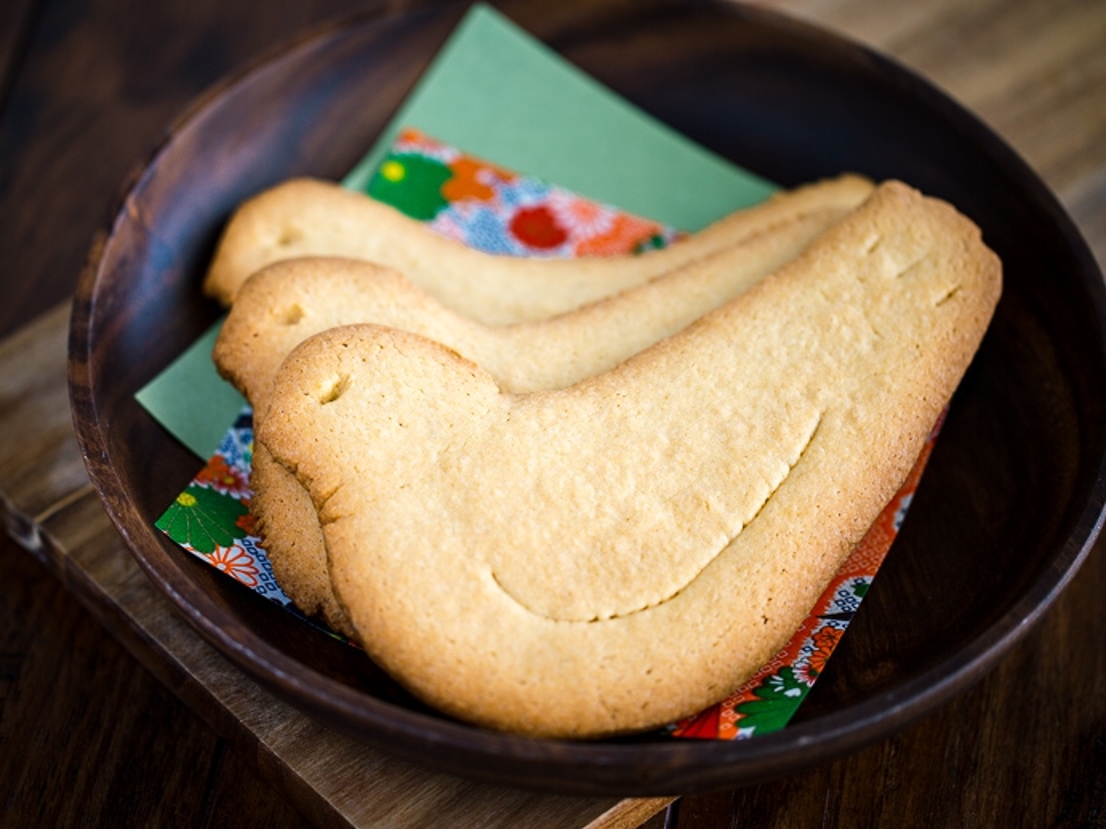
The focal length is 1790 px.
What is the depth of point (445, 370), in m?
0.270
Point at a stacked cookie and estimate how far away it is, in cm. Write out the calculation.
Position in the image: (585, 439)
Opposite edges: (258, 477), (956, 381)
Size in the image = √((956 - 258)² + (477 - 381)²) = 705 px
Real size ≈ 10.5 cm
Depth = focal length · real size / size in the image = 1790 · 10.5 / 705 = 26.7 cm
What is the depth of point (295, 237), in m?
0.312
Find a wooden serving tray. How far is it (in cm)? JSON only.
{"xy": [109, 581], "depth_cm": 28.9}
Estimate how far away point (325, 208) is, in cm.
31.4
